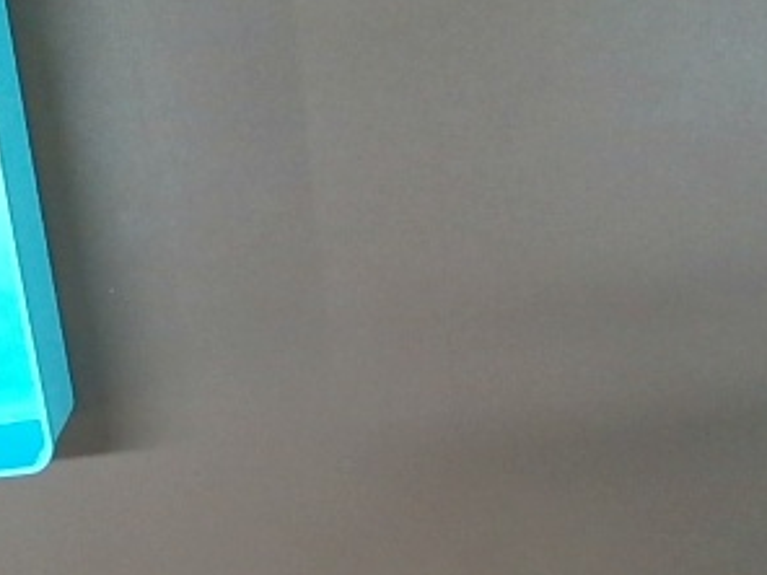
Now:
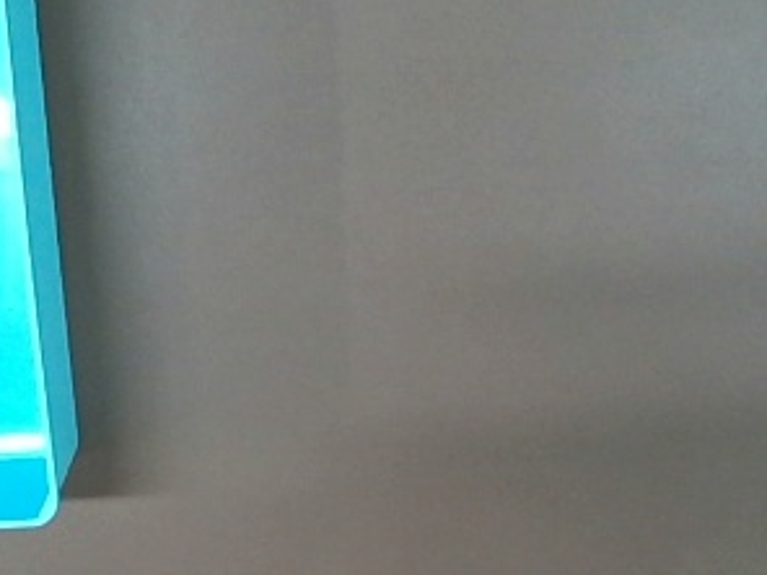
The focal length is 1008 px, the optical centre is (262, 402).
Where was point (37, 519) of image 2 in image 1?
[34, 466]
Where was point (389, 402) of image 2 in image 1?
[368, 342]
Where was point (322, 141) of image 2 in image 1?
[283, 94]
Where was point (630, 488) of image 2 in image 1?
[609, 409]
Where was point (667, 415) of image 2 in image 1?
[638, 335]
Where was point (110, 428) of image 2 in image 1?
[102, 387]
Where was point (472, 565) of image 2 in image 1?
[462, 496]
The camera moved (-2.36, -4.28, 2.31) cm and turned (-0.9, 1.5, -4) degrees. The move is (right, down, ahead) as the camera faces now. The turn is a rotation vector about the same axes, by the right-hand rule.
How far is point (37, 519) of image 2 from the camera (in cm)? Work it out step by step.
Match in image 1: (34, 466)
Lens distortion: small
Without the rotation = (34, 466) rotated by (0.9, -1.5, 4) degrees = (3, 433)
Shift in y = 433 - 519 = -86 px
Pixels from centre = 433 - 402 = 31 px
Depth = (focal length * move down - pixels from centre * move ahead) / shift = (1008 * (-4.28) - 31 * 2.31) / (-86) = (-4314.24 - 71.61) / (-86) = -4385.85 / (-86) = 51.0 cm
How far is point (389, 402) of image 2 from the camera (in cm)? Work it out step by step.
Match in image 1: (368, 342)
Lens distortion: small
Without the rotation = (368, 342) rotated by (0.9, -1.5, 4) degrees = (346, 333)
Shift in y = 333 - 402 = -69 px
Pixels from centre = 333 - 402 = -69 px
Depth = (focal length * move down - pixels from centre * move ahead) / shift = (1008 * (-4.28) - (-69) * 2.31) / (-69) = (-4314.24 - (-159.39)) / (-69) = -4154.85 / (-69) = 60.2 cm
